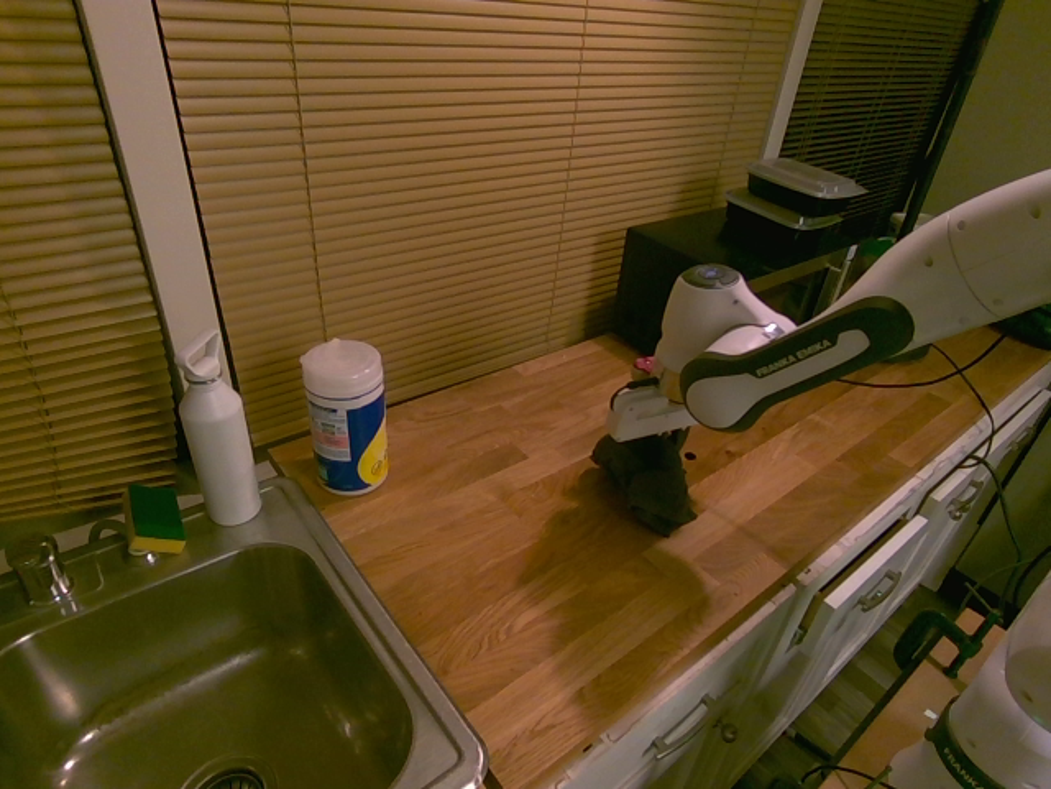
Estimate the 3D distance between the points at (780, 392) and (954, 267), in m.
0.187
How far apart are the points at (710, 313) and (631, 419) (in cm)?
19.3
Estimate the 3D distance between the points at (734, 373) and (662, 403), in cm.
20.7
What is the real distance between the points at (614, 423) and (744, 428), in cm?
21.7
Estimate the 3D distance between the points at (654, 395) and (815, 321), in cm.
28.0
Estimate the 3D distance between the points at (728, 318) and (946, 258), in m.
0.249
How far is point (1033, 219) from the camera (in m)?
0.515
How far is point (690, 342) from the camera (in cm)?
80.8
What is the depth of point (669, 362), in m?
0.848
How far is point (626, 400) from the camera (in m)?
0.883
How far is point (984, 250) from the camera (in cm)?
54.2
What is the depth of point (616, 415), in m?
0.899
